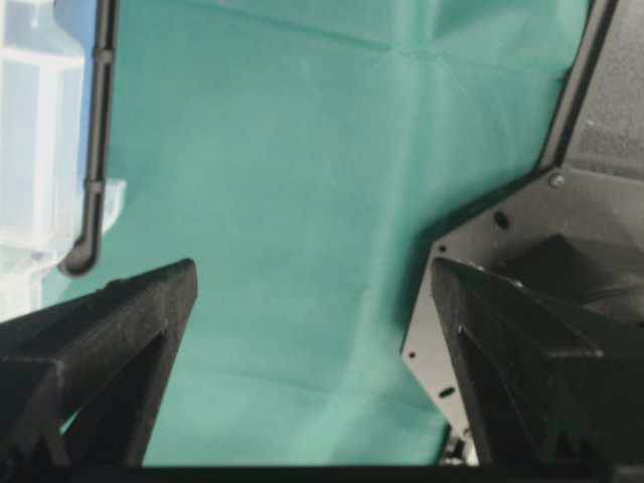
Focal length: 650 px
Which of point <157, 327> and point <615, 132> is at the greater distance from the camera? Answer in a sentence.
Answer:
In terms of distance to the camera, between point <157, 327> and point <615, 132> the larger belongs to point <615, 132>.
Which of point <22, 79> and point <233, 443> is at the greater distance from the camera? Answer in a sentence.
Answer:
In terms of distance to the camera, between point <22, 79> and point <233, 443> the larger belongs to point <233, 443>.
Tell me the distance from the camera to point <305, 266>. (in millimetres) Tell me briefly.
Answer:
The depth at point <305, 266> is 435 millimeters.
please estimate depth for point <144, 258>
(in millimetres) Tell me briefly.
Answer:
Along the camera's viewing axis, point <144, 258> is 431 millimeters out.
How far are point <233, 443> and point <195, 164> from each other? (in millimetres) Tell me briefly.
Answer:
From point <233, 443> to point <195, 164> it is 215 millimeters.
